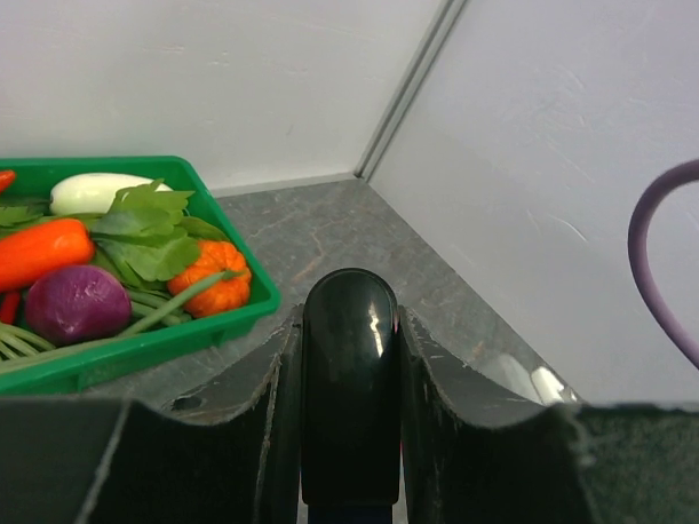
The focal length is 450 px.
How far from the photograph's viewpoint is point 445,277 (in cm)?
72.4

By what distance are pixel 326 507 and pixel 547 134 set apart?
0.65 metres

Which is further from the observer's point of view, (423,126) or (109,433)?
(423,126)

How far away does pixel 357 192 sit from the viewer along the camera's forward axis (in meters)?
0.80

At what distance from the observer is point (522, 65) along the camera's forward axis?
645 millimetres

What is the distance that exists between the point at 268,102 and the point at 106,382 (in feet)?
1.32

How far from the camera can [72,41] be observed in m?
0.41

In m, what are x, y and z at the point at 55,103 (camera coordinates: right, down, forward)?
(-0.287, -0.155, 0.440)

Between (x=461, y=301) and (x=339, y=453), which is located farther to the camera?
(x=461, y=301)

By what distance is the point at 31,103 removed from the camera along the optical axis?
42.7cm

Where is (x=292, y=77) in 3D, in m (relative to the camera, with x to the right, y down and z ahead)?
(-0.077, -0.250, 0.607)

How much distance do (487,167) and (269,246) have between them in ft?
1.22

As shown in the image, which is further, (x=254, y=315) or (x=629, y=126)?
(x=629, y=126)

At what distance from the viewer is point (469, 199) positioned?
2.448ft

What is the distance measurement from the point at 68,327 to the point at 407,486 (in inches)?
13.02

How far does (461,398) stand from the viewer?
78 millimetres

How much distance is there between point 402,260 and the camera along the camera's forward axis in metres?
0.71

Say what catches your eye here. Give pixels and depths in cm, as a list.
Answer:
- tray (137, 347): 35.9 cm
